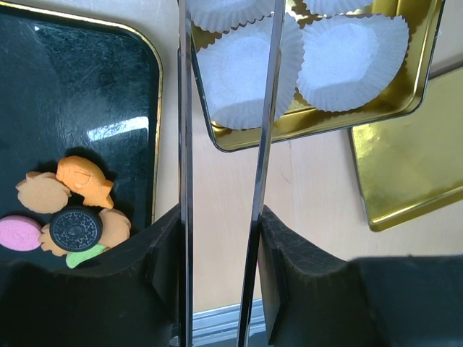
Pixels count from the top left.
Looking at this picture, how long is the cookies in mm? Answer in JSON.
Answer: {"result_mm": 63}
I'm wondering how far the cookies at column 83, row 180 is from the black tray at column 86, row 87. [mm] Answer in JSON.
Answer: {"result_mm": 80}
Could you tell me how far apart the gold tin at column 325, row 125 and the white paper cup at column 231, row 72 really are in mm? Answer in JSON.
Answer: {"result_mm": 88}
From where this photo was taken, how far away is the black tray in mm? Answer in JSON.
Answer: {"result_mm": 227}
